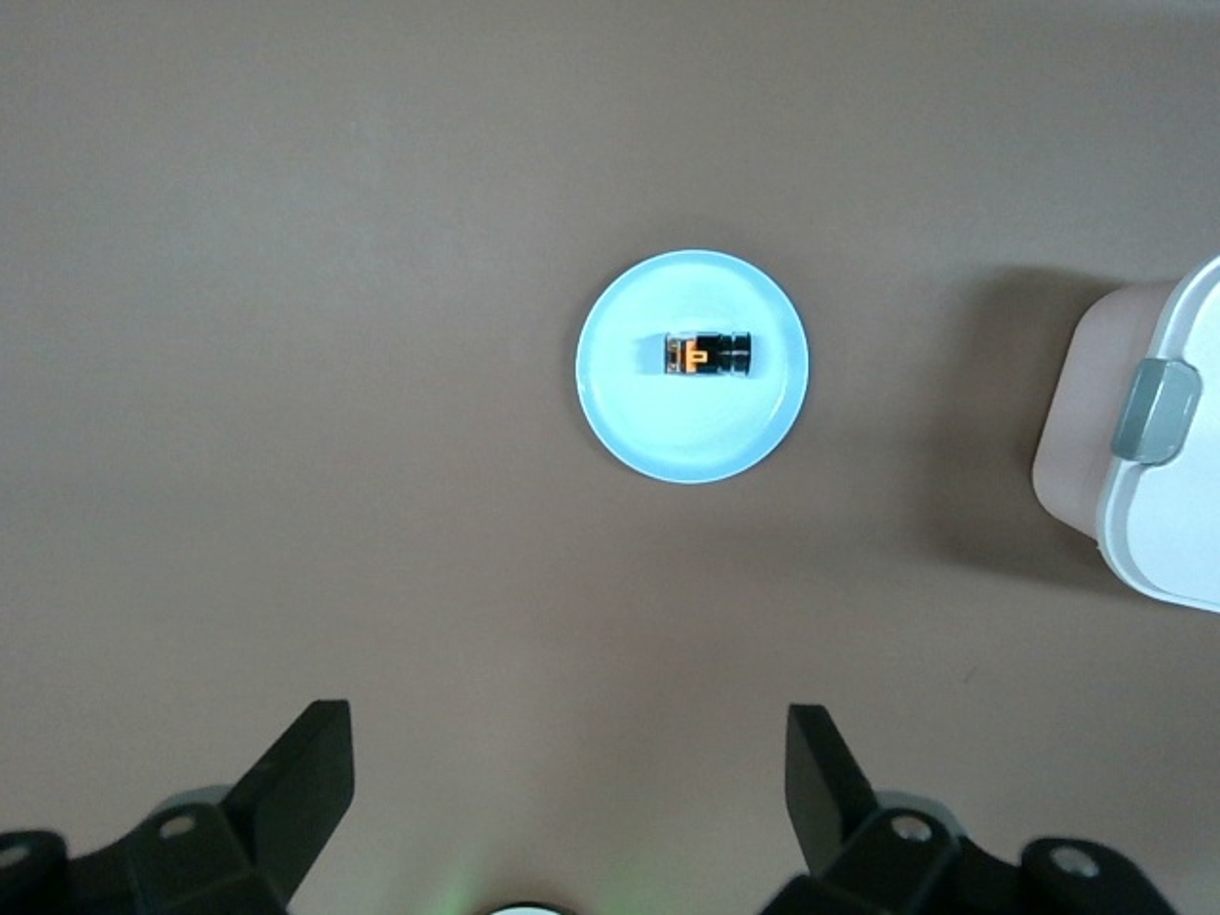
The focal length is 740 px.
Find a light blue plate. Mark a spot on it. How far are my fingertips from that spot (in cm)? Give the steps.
Where the fingertips would meet: pixel (569, 745), depth ≈ 16.4 cm
Light blue plate: pixel (675, 427), depth ≈ 61.6 cm
Ahead = object depth − fingertip depth = 61.6 − 16.4 = 45.2 cm
Right of the fingertips ≈ 6.0 cm
Down from the fingertips ≈ -9.4 cm
Total distance = √(ahead² + right² + down²) = √(45.2² + 6.0² + (-9.4)²) = 46.6 cm
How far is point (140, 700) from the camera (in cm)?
67.2
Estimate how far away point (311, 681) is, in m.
0.668
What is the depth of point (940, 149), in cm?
58.1
